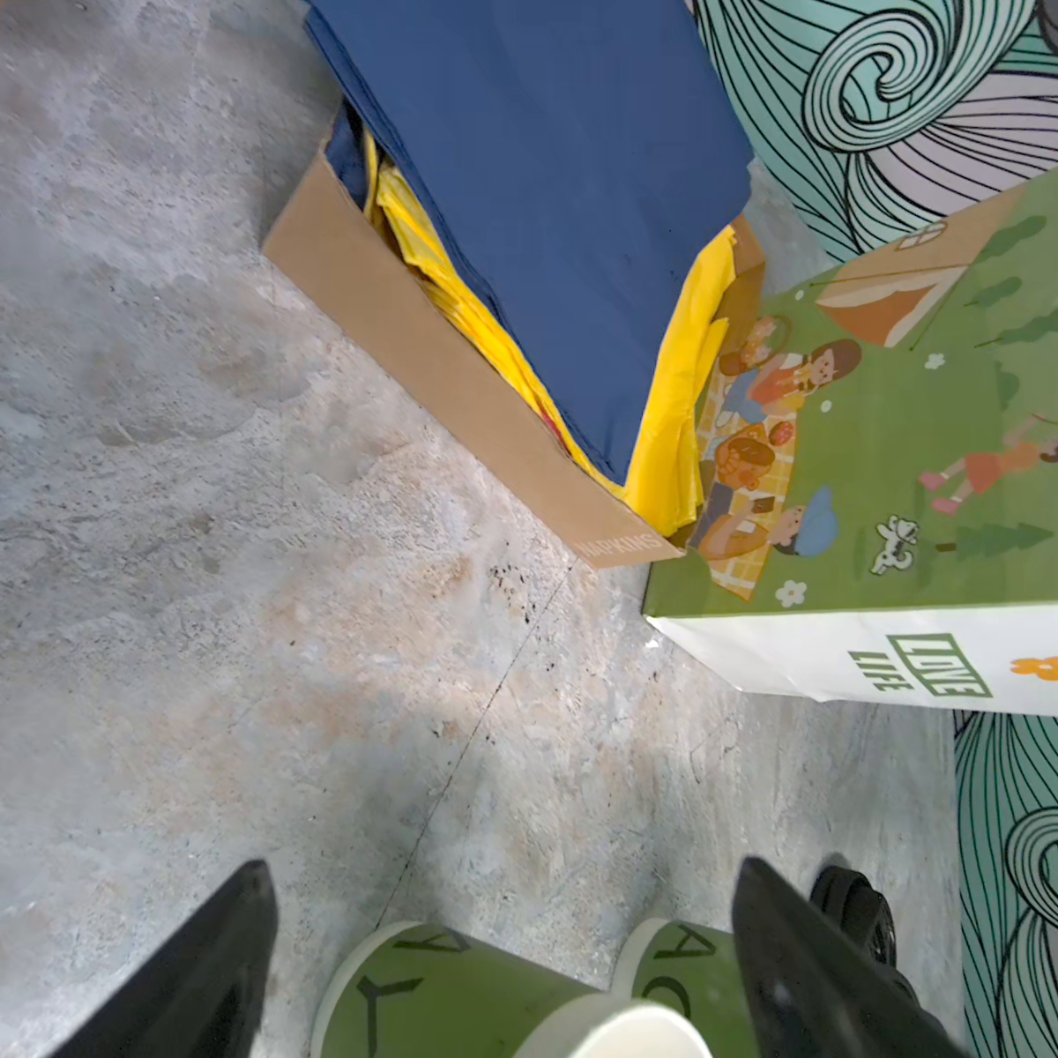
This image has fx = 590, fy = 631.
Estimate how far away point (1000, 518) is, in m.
0.232
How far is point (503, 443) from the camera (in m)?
0.253
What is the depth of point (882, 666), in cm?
28.0
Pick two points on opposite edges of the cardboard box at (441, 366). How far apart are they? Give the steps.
Real span ≈ 20.0 cm
Edge pixels: (290, 200), (621, 565)
Span in pixels = √((621 − 290)² + (565 − 200)²) = 493 px
